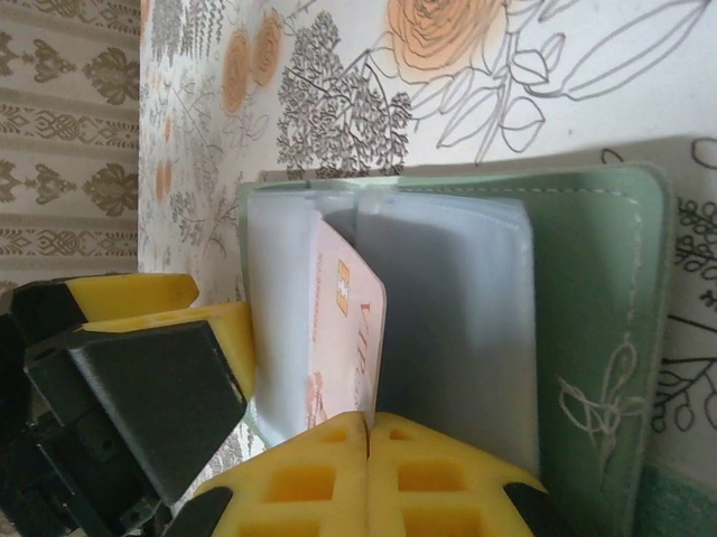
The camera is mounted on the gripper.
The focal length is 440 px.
Q1. Report the depth value at the credit card at (x=347, y=336).
A1. 104 mm

Q2. Depth comparison between the spot at pixel (x=261, y=248) and the spot at pixel (x=368, y=491): which is farther?
A2. the spot at pixel (x=261, y=248)

Q3. Tell me how far into the scene the spot at pixel (x=281, y=309) sits, measured from the camera.
A3. 148 mm

Q4. Report the depth value at the spot at pixel (x=257, y=451).
A4. 194 mm

Q5. How do the spot at pixel (x=538, y=189) and the spot at pixel (x=86, y=252) compare, which is closer to the camera?
A5. the spot at pixel (x=538, y=189)

Q6. Depth reading at the spot at pixel (x=244, y=252)?
A6. 199 mm

Q7. Roughly how far is the credit card at (x=347, y=336) from the spot at pixel (x=368, y=491) in the actual scene?
A7. 44 mm

